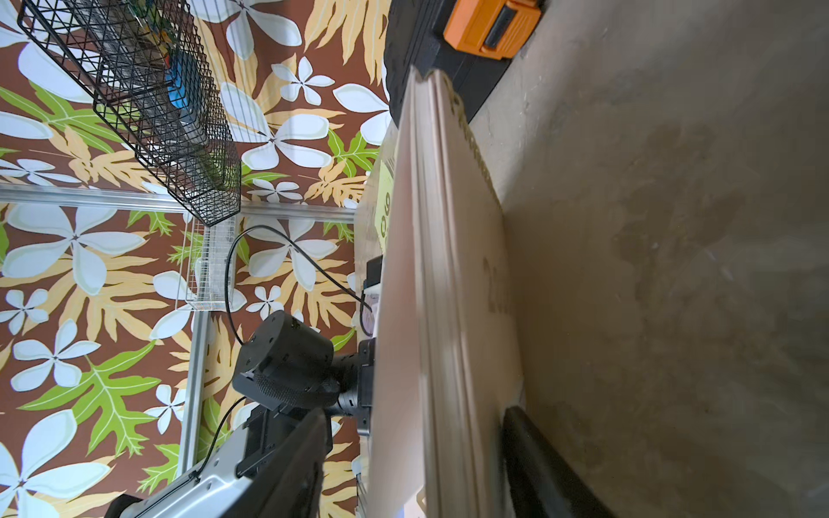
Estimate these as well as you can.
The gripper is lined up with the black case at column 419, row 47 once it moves 0 cm to the right and 12 cm up.
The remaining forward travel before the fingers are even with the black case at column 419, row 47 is 19 cm.
